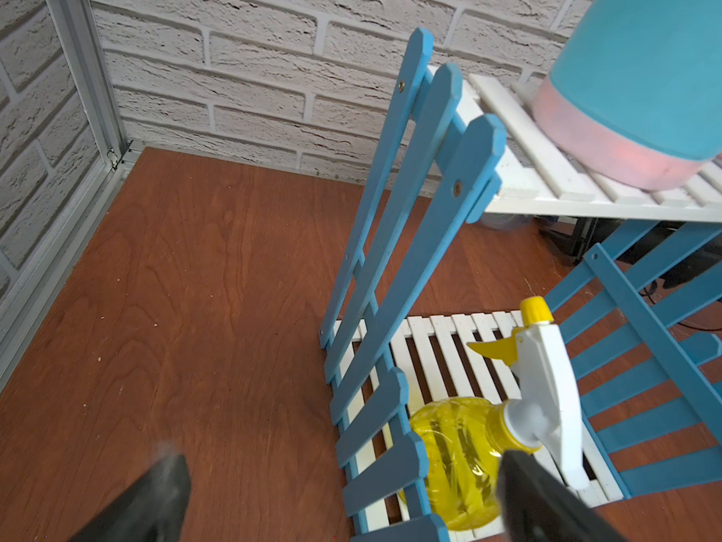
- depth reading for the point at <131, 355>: 32.5 cm
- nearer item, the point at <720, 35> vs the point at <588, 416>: the point at <720, 35>
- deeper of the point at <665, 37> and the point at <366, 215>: the point at <366, 215>
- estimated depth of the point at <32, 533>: 23.5 cm
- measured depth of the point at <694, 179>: 18.8 cm
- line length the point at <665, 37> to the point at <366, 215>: 16.3 cm
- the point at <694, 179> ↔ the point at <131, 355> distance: 44.9 cm
